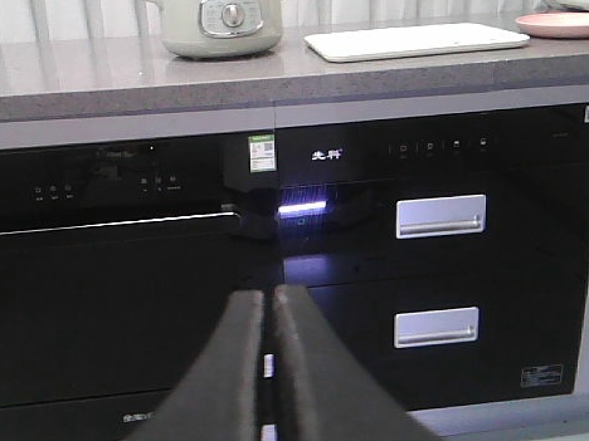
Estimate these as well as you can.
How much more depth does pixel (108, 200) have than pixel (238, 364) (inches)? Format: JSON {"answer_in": 37.6}
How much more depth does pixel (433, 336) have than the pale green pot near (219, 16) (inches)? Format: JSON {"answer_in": 6.5}
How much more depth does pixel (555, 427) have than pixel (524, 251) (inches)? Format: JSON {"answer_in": 8.1}
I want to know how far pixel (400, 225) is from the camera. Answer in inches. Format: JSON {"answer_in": 45.0}
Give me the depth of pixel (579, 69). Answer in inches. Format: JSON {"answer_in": 41.3}
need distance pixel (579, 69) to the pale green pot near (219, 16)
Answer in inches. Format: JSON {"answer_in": 24.3}
